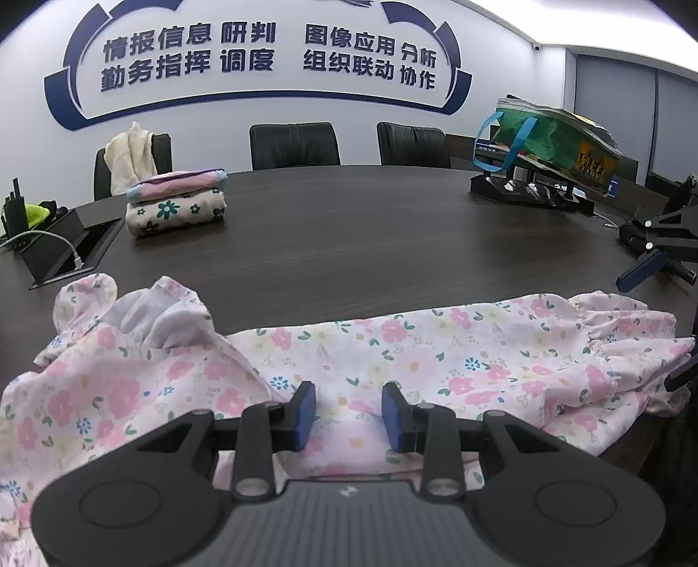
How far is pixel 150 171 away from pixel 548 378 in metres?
1.859

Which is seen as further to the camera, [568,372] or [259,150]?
[259,150]

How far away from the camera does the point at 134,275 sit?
29.6cm

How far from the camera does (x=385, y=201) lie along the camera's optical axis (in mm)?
600

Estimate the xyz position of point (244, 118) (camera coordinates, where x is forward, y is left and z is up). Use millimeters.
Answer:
(2103, 817, 1548)

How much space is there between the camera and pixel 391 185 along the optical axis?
762 mm

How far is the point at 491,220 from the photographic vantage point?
0.549 metres

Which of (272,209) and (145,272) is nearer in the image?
(145,272)

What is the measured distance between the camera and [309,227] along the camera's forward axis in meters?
0.433

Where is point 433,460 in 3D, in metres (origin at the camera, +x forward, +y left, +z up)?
(0.073, -0.021, -0.036)

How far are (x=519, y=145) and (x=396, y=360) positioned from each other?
68.0 cm

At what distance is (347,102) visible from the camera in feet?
7.785

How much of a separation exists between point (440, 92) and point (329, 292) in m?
3.399

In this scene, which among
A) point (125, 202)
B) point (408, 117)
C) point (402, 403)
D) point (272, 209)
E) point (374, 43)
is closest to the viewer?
point (402, 403)

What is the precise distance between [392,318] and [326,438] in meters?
0.093

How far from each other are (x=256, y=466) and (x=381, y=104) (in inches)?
123.83

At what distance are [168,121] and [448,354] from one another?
2.638 meters

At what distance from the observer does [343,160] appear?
2.654 meters

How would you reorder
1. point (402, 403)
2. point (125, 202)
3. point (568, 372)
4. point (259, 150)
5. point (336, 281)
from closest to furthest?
point (402, 403) < point (568, 372) < point (336, 281) < point (125, 202) < point (259, 150)

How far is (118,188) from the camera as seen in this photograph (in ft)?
4.192

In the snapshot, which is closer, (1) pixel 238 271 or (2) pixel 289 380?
(2) pixel 289 380

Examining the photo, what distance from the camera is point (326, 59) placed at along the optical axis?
6.809ft

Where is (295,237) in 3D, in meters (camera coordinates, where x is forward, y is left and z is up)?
(0.394, 0.067, 0.099)
